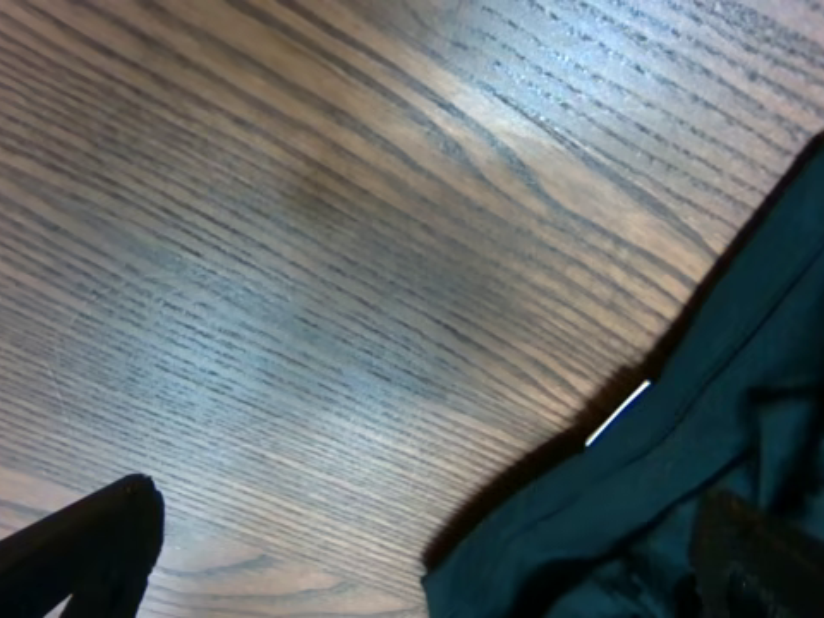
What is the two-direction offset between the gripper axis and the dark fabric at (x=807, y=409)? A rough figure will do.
right: 11cm; down: 3cm

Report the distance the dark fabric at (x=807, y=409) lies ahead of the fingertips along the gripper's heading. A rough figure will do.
6cm

